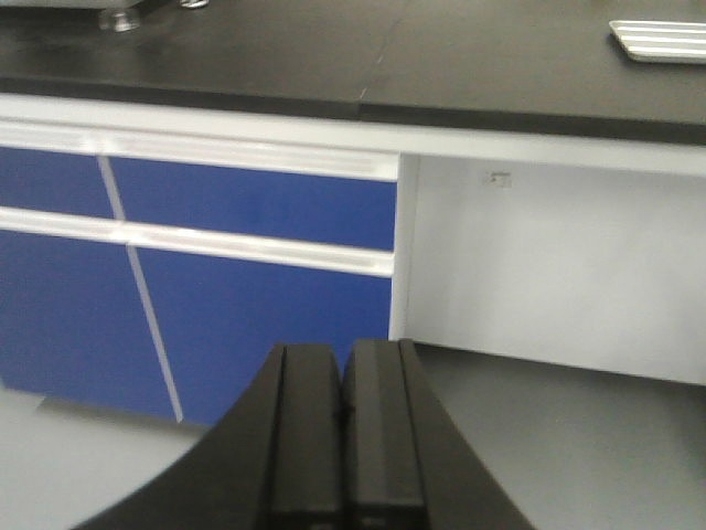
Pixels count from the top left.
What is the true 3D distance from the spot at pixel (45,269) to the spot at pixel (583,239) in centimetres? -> The vector from the spot at pixel (45,269) to the spot at pixel (583,239) has a length of 95 centimetres.
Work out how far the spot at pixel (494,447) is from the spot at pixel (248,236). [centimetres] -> The vector from the spot at pixel (494,447) to the spot at pixel (248,236) has a length of 69 centimetres.
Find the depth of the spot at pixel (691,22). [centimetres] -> Seen from the camera, the spot at pixel (691,22) lies at a depth of 77 centimetres.
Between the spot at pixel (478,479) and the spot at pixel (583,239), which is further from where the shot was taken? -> Seen from the camera, of the spot at pixel (583,239) and the spot at pixel (478,479) the further one is the spot at pixel (583,239).
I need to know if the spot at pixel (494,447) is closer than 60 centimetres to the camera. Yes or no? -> no
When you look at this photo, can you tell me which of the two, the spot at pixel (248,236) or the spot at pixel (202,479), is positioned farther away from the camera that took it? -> Given the spot at pixel (248,236) and the spot at pixel (202,479), the farther one from the lens is the spot at pixel (248,236).
